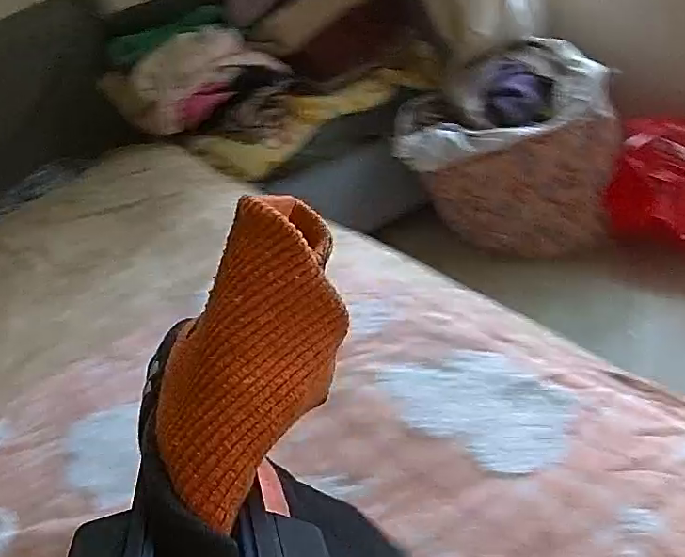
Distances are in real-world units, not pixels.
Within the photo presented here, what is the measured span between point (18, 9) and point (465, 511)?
7.097 ft

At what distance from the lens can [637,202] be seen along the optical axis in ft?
3.664

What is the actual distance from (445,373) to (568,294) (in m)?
0.812

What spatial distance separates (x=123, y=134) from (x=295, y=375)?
189.9 centimetres

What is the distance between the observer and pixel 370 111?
1521mm

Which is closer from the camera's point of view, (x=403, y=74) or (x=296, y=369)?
(x=296, y=369)

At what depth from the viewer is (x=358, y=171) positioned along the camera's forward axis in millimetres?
1524

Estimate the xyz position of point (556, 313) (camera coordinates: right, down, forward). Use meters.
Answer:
(0.417, 0.058, 1.063)

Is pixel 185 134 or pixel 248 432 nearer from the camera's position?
pixel 248 432

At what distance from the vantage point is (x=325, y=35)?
1491 millimetres

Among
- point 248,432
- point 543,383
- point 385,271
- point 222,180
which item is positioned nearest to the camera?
point 248,432

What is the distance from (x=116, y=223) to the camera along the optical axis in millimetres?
1009

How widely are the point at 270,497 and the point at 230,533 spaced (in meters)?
0.012

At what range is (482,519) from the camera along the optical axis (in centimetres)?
27.8

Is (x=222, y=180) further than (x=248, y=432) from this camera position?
Yes

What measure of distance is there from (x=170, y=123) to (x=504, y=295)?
0.939 m

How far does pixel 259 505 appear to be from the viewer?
95 millimetres

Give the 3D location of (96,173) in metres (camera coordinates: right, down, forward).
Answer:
(-0.674, -0.306, 1.498)

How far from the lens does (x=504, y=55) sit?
4.342 ft

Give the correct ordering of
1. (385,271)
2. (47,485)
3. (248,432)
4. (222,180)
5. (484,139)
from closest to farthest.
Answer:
(248,432) → (47,485) → (385,271) → (222,180) → (484,139)

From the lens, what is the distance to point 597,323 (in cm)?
100.5

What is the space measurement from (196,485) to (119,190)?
48.80 inches

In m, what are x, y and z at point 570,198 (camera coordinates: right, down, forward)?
(0.518, -0.181, 1.220)
